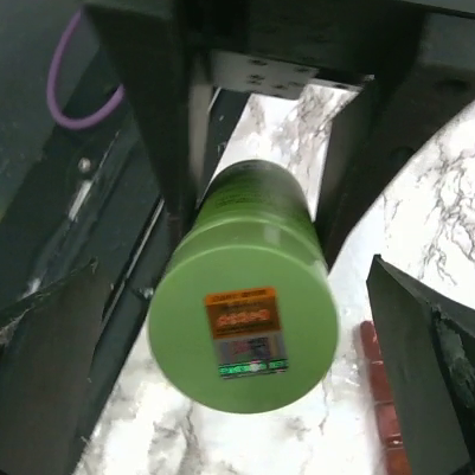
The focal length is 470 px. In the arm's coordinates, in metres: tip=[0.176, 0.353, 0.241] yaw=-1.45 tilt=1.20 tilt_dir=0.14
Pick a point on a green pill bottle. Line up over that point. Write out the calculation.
Green pill bottle: at (244, 313)
Spot straight below the gripper: (235, 276)
Offset right in the image: about 0.006 m
Offset up in the image: about -0.016 m
Image right, in the arm's axes = (cos(yaw), sin(yaw)) = (cos(-1.45), sin(-1.45)) = (0.121, -0.993)
Image up, in the arm's axes = (-sin(yaw), cos(yaw)) = (0.993, 0.121)
Move = offset right * image right + offset up * image up = 0.006 * (0.121, -0.993) + (-0.016) * (0.993, 0.121) = (-0.015, -0.008) m
Target = tip + move = (0.176, 0.353) + (-0.015, -0.008) = (0.161, 0.345) m
Length of the move = sqrt((-0.015)^2 + (-0.008)^2) = 0.017 m
Lined up before moving (within 0.02 m)? 0.017 < 0.02, so yes
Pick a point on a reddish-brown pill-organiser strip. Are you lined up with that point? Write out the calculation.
Reddish-brown pill-organiser strip: at (397, 466)
Spot straight below the gripper: (235, 276)
Offset right in the image: about 0.088 m
Offset up in the image: about -0.091 m
Image right, in the arm's axes = (cos(yaw), sin(yaw)) = (cos(-1.45), sin(-1.45)) = (0.121, -0.993)
Image up, in the arm's axes = (-sin(yaw), cos(yaw)) = (0.993, 0.121)
Move = offset right * image right + offset up * image up = 0.088 * (0.121, -0.993) + (-0.091) * (0.993, 0.121) = (-0.080, -0.098) m
Target = tip + move = (0.176, 0.353) + (-0.080, -0.098) = (0.096, 0.255) m
Length of the move = sqrt((-0.080)^2 + (-0.098)^2) = 0.127 m
Lined up (within 0.02 m)? 0.127 >= 0.02, so no
